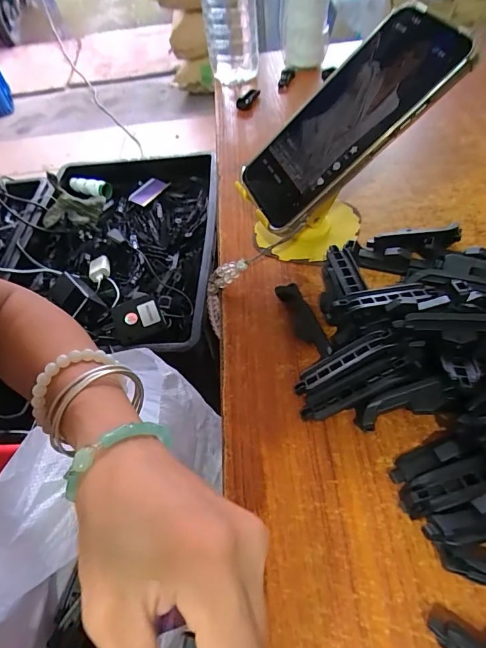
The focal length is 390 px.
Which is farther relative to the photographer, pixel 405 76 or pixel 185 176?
pixel 185 176

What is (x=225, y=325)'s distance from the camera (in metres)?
0.30

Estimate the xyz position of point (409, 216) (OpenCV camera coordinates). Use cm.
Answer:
(15.4, -10.0, 35.8)

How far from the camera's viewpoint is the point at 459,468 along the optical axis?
21.1 cm

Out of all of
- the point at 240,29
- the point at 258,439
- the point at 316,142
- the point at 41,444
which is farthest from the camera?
the point at 240,29

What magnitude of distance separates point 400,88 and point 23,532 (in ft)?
1.43

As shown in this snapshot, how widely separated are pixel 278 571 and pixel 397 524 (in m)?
0.07

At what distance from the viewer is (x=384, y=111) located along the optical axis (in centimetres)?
25.6

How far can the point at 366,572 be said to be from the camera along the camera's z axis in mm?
200

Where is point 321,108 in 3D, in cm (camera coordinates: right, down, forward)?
(5.9, -16.2, 29.0)

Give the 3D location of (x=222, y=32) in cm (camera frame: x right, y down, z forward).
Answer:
(-2.7, -38.8, 51.5)

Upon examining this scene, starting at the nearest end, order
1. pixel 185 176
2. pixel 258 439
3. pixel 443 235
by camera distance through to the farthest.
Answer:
pixel 258 439
pixel 443 235
pixel 185 176

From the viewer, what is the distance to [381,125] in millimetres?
254

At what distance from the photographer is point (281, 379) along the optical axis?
0.884 feet

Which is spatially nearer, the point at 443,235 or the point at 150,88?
the point at 443,235

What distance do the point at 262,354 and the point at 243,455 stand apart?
0.07m

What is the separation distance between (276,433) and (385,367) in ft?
0.26

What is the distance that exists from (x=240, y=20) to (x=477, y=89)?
1.039ft

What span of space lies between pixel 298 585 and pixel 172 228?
80.8 cm

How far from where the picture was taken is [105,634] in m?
0.14

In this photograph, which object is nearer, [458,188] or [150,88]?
[458,188]

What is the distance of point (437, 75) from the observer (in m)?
0.24

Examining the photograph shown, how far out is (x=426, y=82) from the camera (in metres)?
0.24
